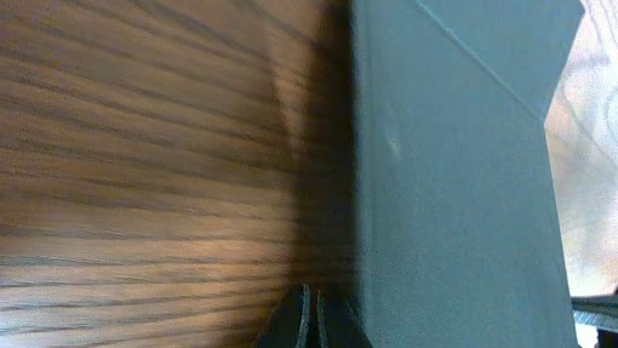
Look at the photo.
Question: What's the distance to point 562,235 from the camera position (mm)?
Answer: 370 mm.

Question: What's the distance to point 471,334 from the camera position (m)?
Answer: 0.164 m.

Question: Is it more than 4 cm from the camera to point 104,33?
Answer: Yep.

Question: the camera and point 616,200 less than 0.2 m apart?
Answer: Nope.

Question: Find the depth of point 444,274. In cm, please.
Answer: 15.8 cm.

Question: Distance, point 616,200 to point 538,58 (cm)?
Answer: 38.1 cm.

